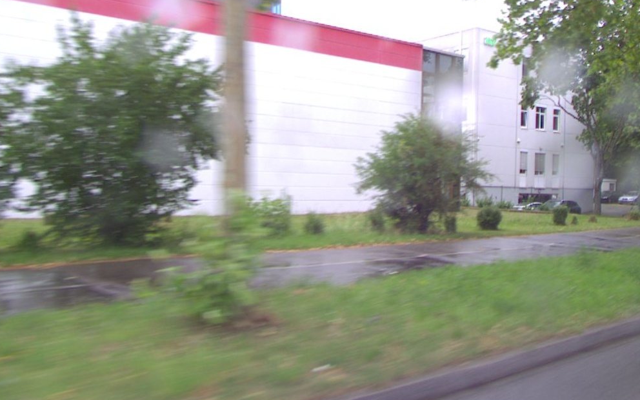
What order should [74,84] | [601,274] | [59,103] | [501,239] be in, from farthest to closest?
[501,239]
[59,103]
[74,84]
[601,274]

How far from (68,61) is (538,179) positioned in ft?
160

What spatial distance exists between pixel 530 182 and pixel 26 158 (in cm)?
4811

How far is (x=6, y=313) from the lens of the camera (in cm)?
699

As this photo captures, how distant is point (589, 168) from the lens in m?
59.5

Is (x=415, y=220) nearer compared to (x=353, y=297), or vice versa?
(x=353, y=297)

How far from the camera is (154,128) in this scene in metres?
12.6

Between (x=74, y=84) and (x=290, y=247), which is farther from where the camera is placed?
(x=290, y=247)

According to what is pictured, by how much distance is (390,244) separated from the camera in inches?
629

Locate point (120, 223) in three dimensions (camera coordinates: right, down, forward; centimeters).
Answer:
(-404, 45, 1319)

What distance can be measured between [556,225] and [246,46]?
21192 millimetres

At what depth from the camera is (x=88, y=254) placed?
457 inches

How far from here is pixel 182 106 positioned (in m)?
26.8

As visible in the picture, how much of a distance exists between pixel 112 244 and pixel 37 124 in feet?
8.83

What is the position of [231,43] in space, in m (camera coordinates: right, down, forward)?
(-0.83, -1.43, 6.09)

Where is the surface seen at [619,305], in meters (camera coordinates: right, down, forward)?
(3.72, 1.26, 7.83)

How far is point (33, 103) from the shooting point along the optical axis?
37.4 ft

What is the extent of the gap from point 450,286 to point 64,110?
7.54 m

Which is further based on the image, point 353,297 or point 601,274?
point 601,274

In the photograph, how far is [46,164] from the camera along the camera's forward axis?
11.6 meters

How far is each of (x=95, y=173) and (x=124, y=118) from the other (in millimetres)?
1661

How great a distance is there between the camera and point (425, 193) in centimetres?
1802

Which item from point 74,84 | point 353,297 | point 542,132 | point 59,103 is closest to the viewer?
point 353,297
